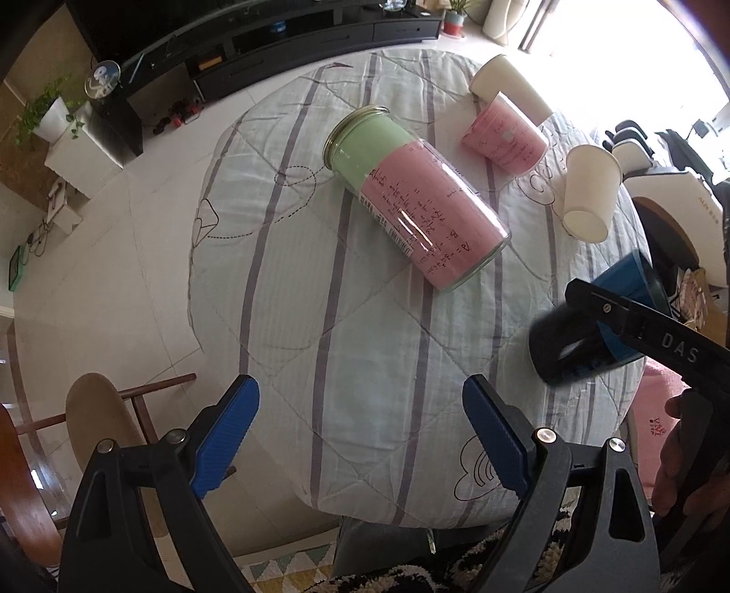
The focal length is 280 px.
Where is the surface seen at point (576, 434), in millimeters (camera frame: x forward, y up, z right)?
(188, -131, 211)

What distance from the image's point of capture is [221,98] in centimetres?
109.7

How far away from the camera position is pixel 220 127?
1069 millimetres

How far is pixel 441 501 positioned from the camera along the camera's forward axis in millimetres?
176

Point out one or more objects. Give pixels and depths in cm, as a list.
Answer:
- table (292, 292): 20.2 cm

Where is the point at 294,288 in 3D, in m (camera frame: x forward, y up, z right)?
(0.202, 0.008, -0.047)

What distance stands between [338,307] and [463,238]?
9.9 centimetres

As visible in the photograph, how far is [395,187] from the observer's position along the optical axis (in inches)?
6.39

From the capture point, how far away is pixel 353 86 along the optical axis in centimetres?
24.7

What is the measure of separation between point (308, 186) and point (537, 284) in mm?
217

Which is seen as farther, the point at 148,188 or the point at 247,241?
the point at 148,188

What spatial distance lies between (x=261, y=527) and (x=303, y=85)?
50.20 inches

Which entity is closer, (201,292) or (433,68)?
(201,292)

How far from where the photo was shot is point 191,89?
1.027 meters

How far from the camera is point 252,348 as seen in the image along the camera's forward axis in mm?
194

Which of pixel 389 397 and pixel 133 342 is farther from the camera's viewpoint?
pixel 133 342

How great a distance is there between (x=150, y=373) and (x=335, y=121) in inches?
44.29

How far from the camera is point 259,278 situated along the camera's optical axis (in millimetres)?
203
